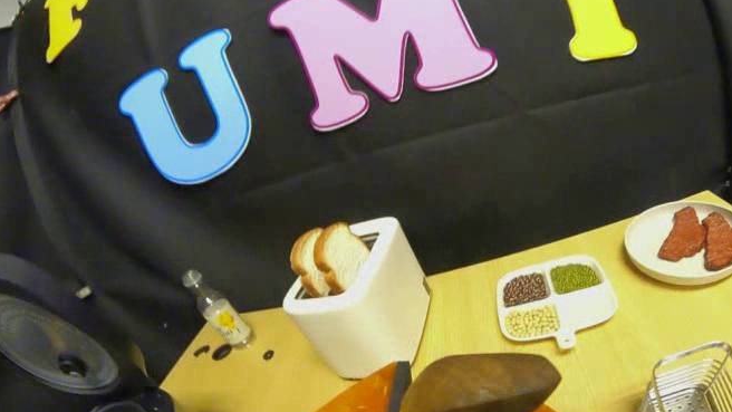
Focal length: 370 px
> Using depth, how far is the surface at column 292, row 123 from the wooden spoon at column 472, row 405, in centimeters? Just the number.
65
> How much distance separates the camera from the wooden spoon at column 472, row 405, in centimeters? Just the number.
6
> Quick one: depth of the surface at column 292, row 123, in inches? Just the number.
26
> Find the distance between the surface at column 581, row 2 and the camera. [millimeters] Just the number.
502
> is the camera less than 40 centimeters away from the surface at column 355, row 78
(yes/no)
No
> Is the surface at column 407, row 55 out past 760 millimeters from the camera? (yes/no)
No
